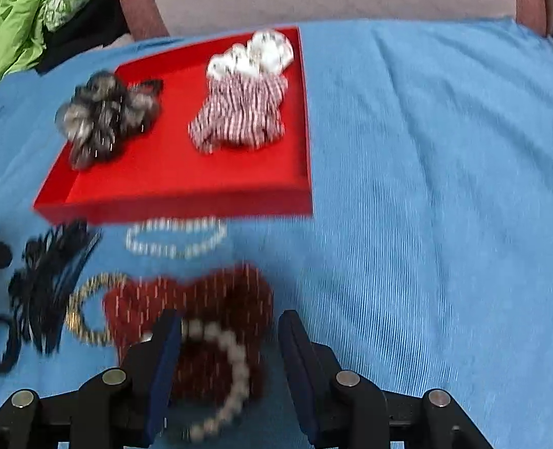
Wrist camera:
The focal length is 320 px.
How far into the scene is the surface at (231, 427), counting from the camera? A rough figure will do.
14 centimetres
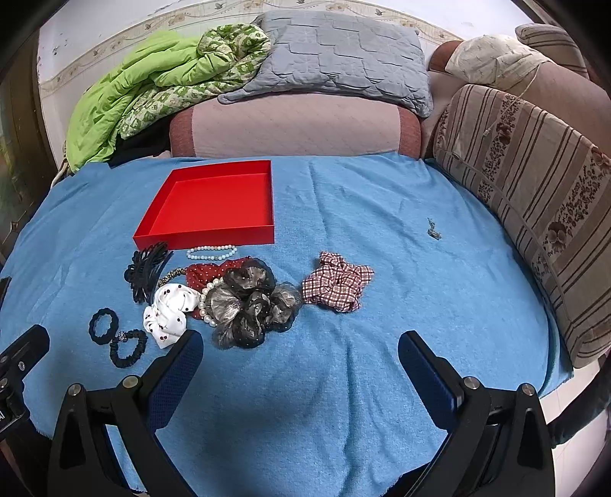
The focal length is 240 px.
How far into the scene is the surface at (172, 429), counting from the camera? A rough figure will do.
17 centimetres
